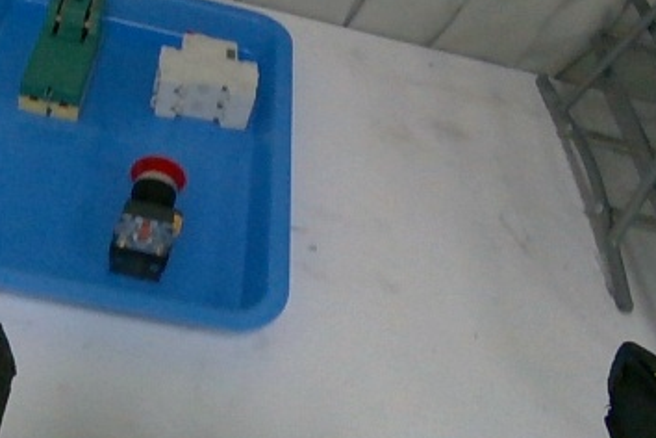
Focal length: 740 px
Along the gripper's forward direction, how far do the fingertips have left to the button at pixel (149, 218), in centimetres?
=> 30.7 centimetres
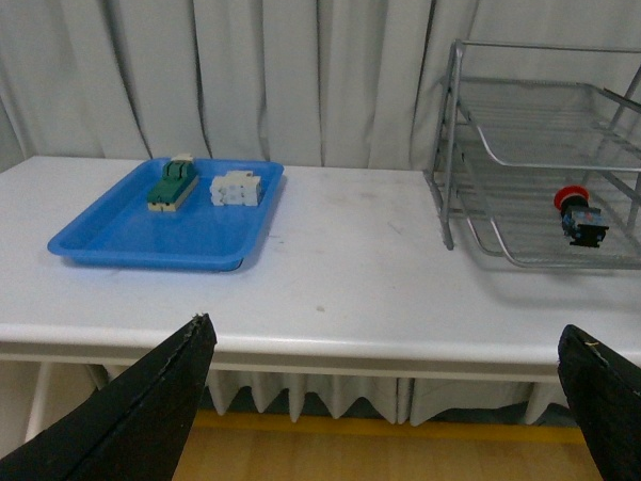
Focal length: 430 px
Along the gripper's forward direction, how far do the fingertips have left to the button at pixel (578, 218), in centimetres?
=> 32.4 centimetres
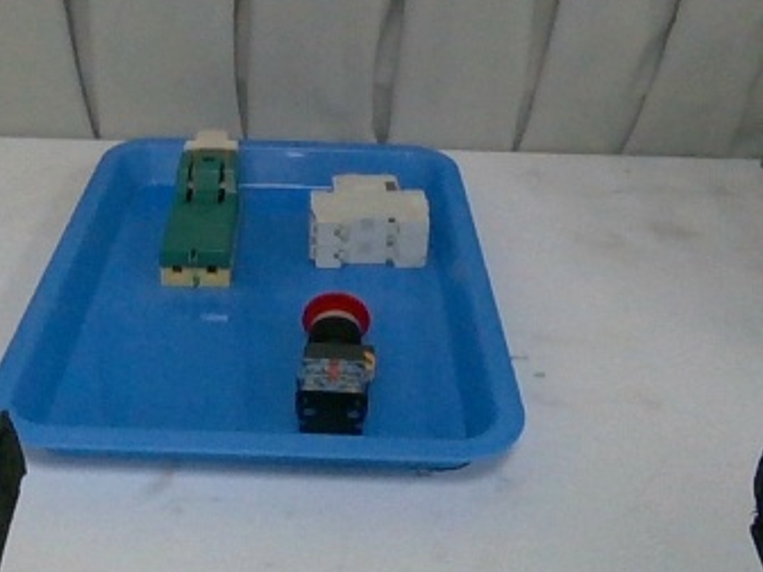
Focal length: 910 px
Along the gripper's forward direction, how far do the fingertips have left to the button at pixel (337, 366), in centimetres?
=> 29.0 centimetres
